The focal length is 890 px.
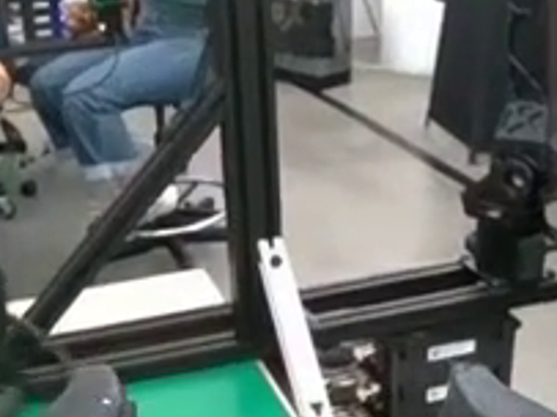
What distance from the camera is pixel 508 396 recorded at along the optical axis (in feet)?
0.318

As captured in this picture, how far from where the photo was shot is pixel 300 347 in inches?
26.61

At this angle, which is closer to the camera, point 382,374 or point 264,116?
point 264,116

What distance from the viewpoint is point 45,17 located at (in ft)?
7.813

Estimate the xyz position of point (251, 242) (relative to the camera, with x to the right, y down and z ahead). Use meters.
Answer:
(-0.023, 0.027, 0.700)

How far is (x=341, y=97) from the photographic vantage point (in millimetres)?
4672

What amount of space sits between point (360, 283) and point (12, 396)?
402mm

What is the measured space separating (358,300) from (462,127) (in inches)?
116.99

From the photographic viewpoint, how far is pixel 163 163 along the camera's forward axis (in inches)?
25.86

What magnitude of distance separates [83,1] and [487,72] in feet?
5.825

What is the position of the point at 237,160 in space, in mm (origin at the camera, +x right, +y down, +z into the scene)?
(-33, -36, 676)

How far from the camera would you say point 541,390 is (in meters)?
2.184

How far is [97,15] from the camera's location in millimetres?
2301

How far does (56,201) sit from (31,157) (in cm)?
44.0

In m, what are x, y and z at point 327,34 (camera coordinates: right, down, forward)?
(0.261, -0.966, 5.069)

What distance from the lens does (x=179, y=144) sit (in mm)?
656

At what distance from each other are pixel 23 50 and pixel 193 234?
2.747 ft

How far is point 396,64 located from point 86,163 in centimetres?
289.6

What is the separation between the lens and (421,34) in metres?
4.785
